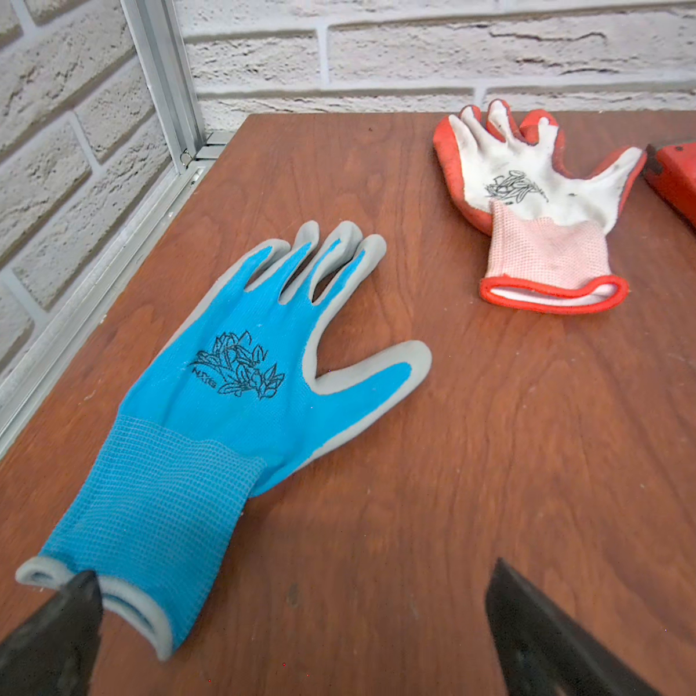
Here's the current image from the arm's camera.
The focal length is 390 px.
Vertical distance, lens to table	16 cm
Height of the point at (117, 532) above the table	2 cm
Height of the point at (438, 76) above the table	2 cm
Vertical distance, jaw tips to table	6 cm
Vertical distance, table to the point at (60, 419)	0 cm
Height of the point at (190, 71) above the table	4 cm
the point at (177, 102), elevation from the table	2 cm
